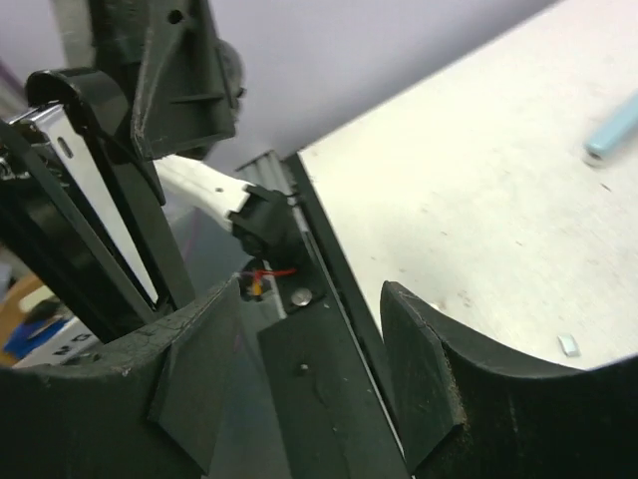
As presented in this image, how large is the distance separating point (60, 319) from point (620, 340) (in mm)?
831

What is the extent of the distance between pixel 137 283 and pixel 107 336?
0.085 feet

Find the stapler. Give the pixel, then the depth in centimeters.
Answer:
(80,191), 14.1 centimeters

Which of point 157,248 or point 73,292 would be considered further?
point 157,248

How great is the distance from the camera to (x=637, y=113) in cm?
49.3

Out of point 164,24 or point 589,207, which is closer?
point 164,24

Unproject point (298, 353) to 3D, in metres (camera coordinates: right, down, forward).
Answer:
(-0.026, 0.161, 0.548)

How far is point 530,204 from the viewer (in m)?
0.529

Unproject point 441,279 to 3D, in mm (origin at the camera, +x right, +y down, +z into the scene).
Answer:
(165, 56, 522)

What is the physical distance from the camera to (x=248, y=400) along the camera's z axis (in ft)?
1.781

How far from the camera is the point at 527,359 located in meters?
0.075

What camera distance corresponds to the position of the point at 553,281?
1.514 feet

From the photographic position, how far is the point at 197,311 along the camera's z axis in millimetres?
105

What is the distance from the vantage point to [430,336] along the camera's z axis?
89 millimetres

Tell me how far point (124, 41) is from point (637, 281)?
0.529 metres

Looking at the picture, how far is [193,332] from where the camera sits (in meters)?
0.093

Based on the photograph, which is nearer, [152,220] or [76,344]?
[152,220]

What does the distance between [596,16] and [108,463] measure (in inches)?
35.37
